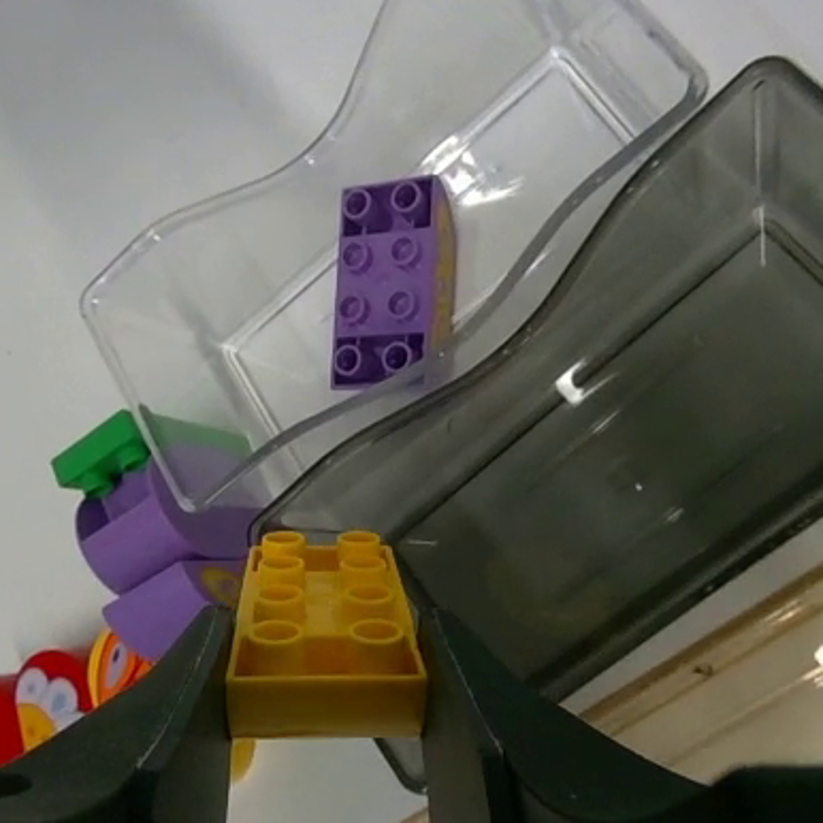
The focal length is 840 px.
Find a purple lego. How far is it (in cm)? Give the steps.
Position in the image: (397, 248)
Edge pixels: (337, 279), (454, 286)
Apparent size = √((454 − 337)² + (286 − 279)²) = 117 px
Physical size ≈ 3.6 cm
Depth = focal length × physical size / apparent size = 840 × 3.6 / 117 = 25.8 cm
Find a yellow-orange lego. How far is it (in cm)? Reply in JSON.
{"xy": [325, 664], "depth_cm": 13.6}
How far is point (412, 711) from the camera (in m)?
0.130
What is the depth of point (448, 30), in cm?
27.2
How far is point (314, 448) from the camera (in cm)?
21.5
